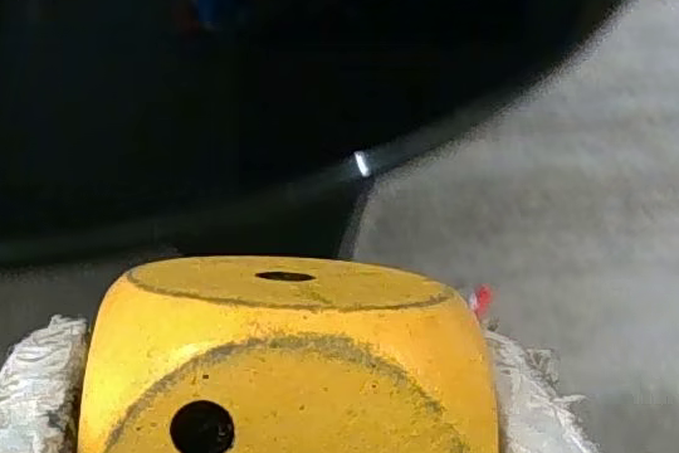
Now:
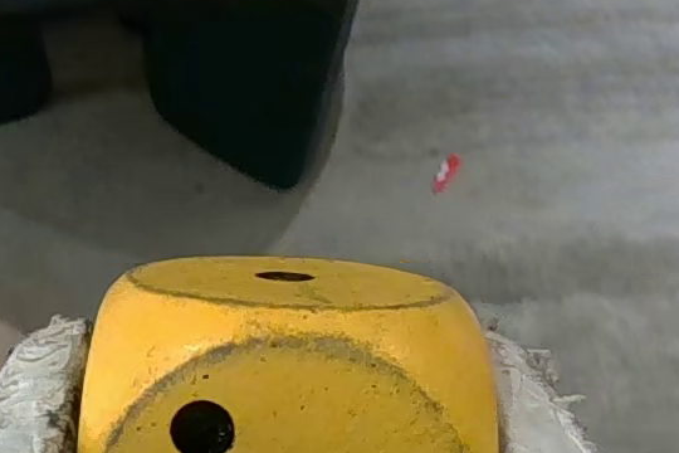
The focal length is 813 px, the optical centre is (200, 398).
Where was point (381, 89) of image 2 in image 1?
[403, 203]
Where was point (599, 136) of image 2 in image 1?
[644, 266]
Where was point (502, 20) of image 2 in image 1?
[535, 122]
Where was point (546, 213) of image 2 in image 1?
[587, 361]
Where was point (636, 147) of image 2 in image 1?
out of view
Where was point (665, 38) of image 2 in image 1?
out of view
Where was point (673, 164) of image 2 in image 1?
out of view
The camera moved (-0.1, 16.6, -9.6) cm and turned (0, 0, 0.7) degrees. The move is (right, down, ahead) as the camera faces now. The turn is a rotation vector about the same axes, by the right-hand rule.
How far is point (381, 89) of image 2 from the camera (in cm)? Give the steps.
Match in image 1: (403, 203)
Lens distortion: small
Corrected for the turn = (403, 203) rotated by (0, 0, -0.7) degrees = (401, 201)
Parallax in y = 201 − 89 = 112 px
Pixels from centre = 201 − 398 = -197 px
Depth = (focal length × move down − pixels from centre × move ahead) ÷ parallax = (813 × 16.6 − (-197) × (-9.6)) ÷ 112 = (13495.8 − 1891.2) ÷ 112 = 11604.6 ÷ 112 = 103.6 cm
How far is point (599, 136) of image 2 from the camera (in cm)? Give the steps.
Match in image 1: (644, 266)
Lens distortion: small
Corrected for the turn = (644, 266) rotated by (0, 0, -0.7) degrees = (642, 261)
Parallax in y = 261 − 136 = 125 px
Pixels from centre = 261 − 398 = -137 px
Depth = (focal length × move down − pixels from centre × move ahead) ÷ parallax = (813 × 16.6 − (-137) × (-9.6)) ÷ 125 = (13495.8 − 1315.2) ÷ 125 = 12180.6 ÷ 125 = 97.4 cm
